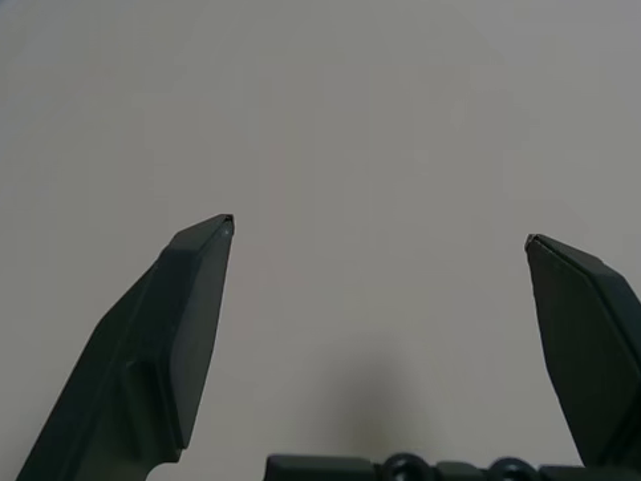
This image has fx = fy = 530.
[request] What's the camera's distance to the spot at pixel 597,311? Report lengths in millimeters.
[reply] 90 mm
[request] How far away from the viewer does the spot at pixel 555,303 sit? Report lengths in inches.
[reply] 4.2 in
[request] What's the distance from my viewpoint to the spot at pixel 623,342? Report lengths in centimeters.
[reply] 8.2 cm
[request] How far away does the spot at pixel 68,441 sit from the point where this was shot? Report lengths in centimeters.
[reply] 6.6 cm
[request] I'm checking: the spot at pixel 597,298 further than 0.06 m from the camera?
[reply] yes
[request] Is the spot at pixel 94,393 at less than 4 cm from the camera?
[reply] no
